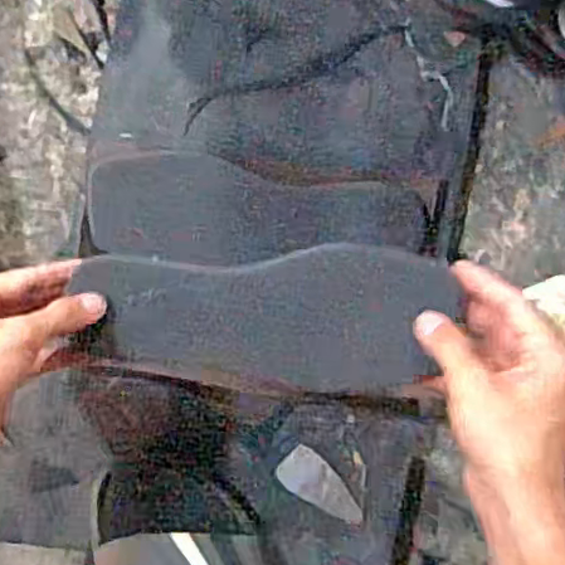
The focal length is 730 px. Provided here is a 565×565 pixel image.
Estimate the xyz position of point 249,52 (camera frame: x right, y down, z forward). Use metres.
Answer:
(-0.026, -0.184, 0.565)

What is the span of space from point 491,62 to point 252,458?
36.2 centimetres

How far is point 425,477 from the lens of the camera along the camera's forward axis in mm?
584

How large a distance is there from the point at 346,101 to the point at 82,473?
34.4 cm

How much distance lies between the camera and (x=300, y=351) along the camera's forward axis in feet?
1.85

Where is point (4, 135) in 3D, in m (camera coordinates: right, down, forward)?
(-0.213, -0.113, 0.538)

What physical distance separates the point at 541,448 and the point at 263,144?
0.29 meters

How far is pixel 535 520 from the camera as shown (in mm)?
392

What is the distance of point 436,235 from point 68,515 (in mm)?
341

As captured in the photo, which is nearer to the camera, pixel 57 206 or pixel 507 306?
pixel 507 306

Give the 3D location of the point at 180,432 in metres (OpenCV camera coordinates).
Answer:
(-0.075, 0.107, 0.545)

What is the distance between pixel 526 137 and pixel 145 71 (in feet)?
1.03

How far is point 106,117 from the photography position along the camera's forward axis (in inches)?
21.34

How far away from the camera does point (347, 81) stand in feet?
1.89

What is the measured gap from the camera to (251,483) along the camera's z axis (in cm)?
55.1

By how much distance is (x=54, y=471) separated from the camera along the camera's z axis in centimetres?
53.6

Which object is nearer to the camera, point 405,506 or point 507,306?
point 507,306

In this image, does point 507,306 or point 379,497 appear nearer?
point 507,306

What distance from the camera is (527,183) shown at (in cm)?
60.5

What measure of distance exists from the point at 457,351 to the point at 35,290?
0.26 metres

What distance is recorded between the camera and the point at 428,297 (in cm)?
56.7
